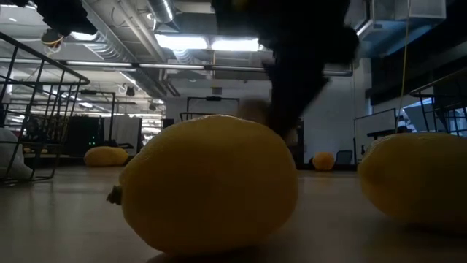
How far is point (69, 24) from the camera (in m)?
0.33
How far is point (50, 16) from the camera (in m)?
0.33
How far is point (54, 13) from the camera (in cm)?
33.0
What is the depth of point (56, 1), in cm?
27.4
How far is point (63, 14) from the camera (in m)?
0.33
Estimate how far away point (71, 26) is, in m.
0.33
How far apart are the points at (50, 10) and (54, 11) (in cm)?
0.5
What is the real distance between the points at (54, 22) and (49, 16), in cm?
1.1
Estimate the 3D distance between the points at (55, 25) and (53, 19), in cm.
1.2
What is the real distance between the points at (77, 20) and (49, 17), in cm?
4.1
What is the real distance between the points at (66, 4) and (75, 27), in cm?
5.3
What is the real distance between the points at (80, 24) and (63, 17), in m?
0.03
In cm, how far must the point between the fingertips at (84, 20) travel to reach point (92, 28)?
2.2
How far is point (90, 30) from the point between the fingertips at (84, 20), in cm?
2.2
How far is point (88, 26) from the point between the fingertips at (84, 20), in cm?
2.3
